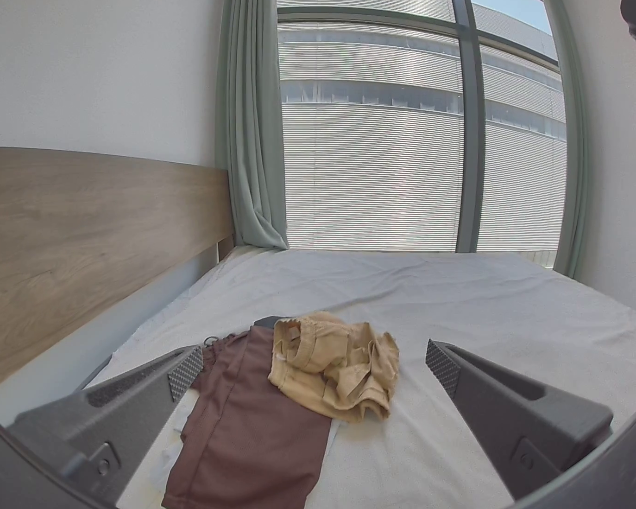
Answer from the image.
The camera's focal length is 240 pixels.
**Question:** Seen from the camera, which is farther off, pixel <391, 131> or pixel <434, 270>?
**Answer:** pixel <391, 131>

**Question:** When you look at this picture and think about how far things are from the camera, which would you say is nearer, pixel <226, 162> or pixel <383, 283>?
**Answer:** pixel <383, 283>

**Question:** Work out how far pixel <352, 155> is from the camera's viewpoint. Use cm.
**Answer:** 141.8

